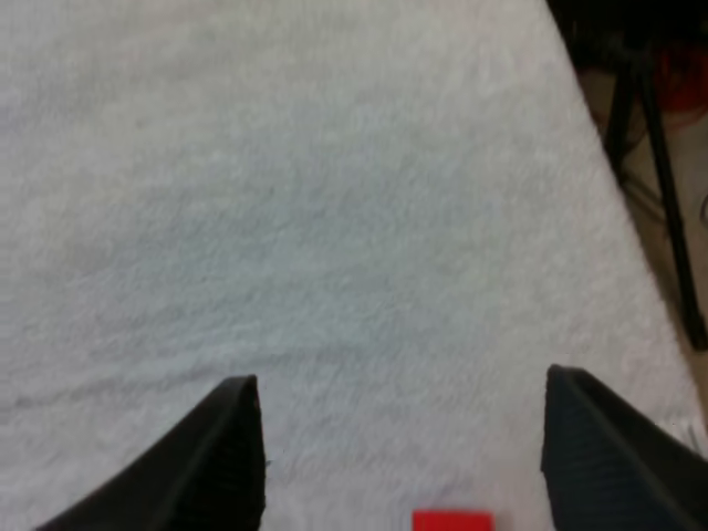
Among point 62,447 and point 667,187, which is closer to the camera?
point 62,447

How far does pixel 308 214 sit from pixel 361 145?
0.065m

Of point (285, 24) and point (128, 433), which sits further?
point (285, 24)

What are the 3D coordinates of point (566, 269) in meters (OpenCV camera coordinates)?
(0.127, -0.004, 0.419)

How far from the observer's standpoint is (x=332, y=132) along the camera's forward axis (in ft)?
1.634

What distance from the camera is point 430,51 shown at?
1.688 ft

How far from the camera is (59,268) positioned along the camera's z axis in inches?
19.26

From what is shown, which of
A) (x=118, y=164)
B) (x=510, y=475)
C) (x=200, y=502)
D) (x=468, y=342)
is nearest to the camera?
(x=200, y=502)

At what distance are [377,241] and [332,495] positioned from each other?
16.4 cm

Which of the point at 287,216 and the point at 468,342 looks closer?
the point at 468,342

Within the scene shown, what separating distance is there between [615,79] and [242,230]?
836 millimetres

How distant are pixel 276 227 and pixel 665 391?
0.873 ft

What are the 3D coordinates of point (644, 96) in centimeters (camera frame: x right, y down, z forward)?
(43.3, -27.5, 104.2)

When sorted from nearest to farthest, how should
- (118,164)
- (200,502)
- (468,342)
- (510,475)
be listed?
(200,502), (510,475), (468,342), (118,164)

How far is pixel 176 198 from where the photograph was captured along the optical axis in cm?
49.8

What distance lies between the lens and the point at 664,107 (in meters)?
1.247

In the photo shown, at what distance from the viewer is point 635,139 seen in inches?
48.05

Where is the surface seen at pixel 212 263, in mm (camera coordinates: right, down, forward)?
(-103, -8, 468)

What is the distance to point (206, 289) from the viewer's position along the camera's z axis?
460 millimetres

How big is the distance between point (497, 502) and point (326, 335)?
5.59 inches

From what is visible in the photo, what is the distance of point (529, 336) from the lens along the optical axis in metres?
0.405

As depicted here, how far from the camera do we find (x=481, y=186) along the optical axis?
0.455 meters

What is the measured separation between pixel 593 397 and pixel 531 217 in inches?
13.59
